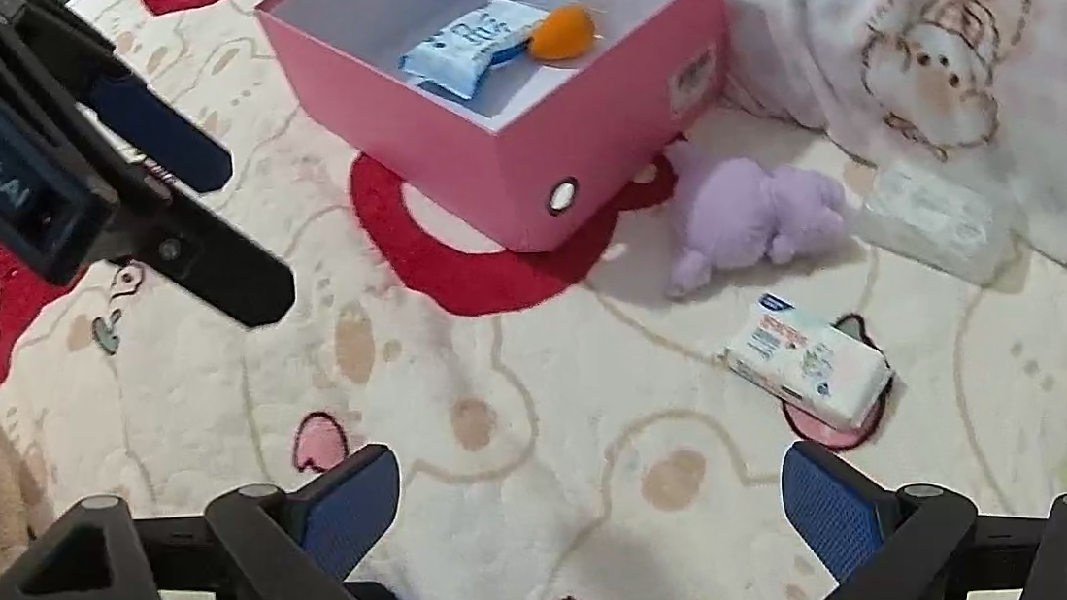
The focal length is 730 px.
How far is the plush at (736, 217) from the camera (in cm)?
42.3
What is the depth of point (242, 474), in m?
0.364
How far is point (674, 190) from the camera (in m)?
0.454
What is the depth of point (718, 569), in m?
0.316
